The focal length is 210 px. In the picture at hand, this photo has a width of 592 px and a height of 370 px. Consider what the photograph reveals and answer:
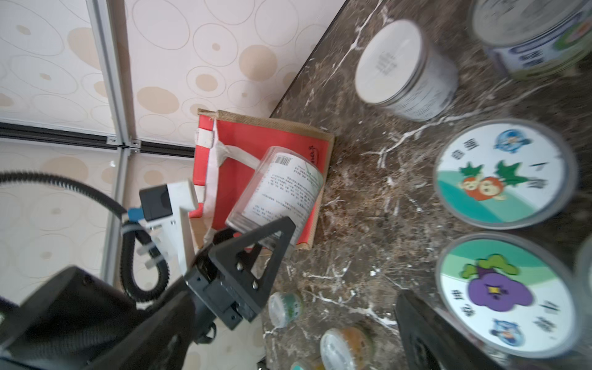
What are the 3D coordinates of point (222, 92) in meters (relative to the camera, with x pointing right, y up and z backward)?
(-0.221, 0.260, -0.630)

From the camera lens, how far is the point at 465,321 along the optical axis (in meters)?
0.18

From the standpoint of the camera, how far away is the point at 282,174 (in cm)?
23.2

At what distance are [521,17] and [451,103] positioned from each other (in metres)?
0.11

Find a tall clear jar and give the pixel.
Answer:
(282, 188)

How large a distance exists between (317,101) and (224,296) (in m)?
0.43

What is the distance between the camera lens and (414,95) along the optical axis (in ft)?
0.77

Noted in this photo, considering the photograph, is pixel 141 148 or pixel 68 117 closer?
pixel 68 117

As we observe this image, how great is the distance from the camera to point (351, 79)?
414 millimetres

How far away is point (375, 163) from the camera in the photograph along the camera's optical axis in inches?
14.09

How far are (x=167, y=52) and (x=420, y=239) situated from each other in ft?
2.10

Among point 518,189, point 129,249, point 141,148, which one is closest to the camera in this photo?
point 518,189

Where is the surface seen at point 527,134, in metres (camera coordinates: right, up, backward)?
(0.173, 0.034, -0.153)

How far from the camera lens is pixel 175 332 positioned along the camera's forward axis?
3.21 inches

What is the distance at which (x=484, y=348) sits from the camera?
227 millimetres

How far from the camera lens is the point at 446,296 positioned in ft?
0.63

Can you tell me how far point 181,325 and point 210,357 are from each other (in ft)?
2.45

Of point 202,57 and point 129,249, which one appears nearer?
point 129,249
